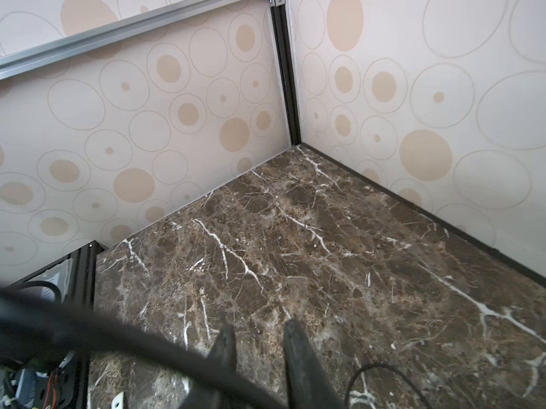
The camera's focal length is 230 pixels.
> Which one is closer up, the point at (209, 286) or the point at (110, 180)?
It's the point at (209, 286).
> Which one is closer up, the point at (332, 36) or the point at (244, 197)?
It's the point at (332, 36).
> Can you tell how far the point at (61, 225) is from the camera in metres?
0.596 meters or so.
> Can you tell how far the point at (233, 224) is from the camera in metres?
I'd estimate 0.596 meters.
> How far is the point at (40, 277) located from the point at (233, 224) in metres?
Roughly 0.550 meters.
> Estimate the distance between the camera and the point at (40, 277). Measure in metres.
Approximately 0.596 meters.
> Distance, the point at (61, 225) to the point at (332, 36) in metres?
It comes to 0.830 meters.
